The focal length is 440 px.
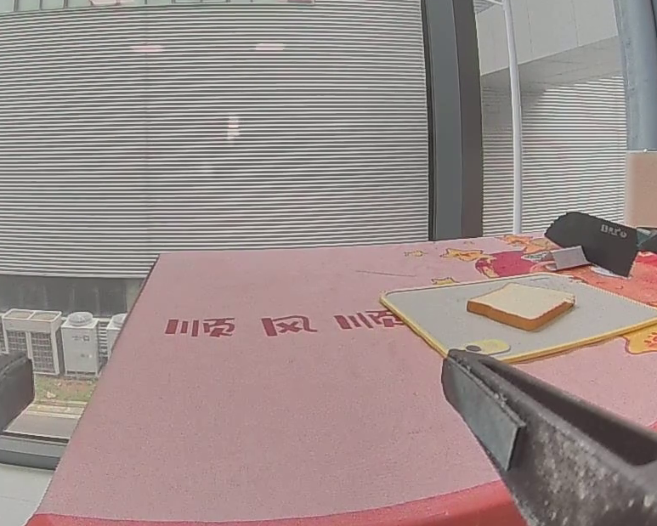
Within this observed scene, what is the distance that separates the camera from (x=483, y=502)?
22.9cm

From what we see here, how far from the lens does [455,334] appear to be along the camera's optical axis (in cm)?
43.4

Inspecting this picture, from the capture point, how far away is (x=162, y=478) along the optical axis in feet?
0.76

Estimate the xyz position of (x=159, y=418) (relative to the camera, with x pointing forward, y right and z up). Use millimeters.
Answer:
(286, -107, -108)

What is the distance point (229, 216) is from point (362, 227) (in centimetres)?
37.9

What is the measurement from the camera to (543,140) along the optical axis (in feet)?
4.39

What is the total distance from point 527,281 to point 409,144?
766mm

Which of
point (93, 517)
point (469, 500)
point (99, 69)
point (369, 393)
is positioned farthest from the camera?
point (99, 69)

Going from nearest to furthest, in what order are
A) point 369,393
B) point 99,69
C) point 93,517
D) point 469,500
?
point 93,517 → point 469,500 → point 369,393 → point 99,69

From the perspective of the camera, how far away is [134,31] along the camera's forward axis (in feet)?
3.27

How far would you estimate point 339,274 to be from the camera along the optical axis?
650 millimetres

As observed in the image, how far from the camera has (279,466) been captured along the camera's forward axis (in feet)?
0.84

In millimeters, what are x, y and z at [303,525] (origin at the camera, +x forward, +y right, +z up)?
(211, -7, -128)

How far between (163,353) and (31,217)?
3.187 ft

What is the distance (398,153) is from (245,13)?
586mm

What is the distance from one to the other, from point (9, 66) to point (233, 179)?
0.72 meters

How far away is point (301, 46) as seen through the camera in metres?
1.12

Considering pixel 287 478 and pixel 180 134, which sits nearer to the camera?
pixel 287 478

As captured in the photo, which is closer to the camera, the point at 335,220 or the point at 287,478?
the point at 287,478

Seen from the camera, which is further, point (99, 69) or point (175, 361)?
point (99, 69)

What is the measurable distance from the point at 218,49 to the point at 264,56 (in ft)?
0.42

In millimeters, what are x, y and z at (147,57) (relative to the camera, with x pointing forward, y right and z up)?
(1023, -472, 536)

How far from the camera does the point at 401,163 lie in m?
1.27
